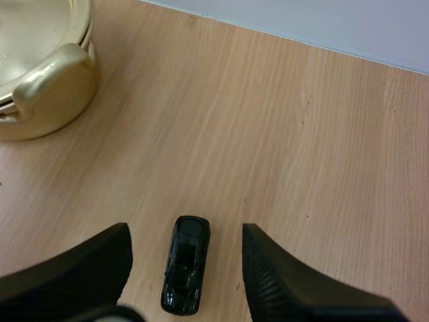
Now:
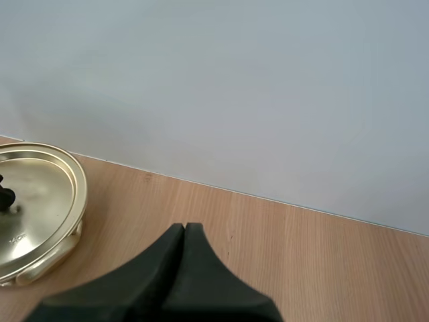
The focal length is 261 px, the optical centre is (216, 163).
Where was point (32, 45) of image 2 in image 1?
out of view
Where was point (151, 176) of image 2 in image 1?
[195, 19]
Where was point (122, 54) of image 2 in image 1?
out of view
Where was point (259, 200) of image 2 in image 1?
[349, 58]
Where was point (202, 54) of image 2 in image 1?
out of view
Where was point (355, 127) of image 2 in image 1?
out of view
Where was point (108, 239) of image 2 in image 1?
[143, 94]
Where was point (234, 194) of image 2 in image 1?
[312, 48]
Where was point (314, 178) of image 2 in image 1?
out of view
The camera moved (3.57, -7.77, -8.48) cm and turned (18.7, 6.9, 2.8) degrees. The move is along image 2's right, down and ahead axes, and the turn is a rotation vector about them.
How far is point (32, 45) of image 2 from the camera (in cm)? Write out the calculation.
Match in image 1: out of view, so can't triangulate
Depth ≈ 27.7 cm
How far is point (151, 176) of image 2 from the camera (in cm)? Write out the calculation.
Match in image 1: (195, 19)
Lens distortion: small
Corrected for the turn = (195, 19) rotated by (-18.7, -6.9, -2.8) degrees = (162, 116)
Parallax in y = 116 − 176 = -60 px
Pixels from centre = 116 − 163 = -47 px
Depth = (focal length × move down − pixels from centre × move ahead) ÷ parallax = (261 × (-7.77) − (-47) × (-8.48)) ÷ (-60) = (-2027.97 − 398.56) ÷ (-60) = -2426.53 ÷ (-60) = 40.4 cm
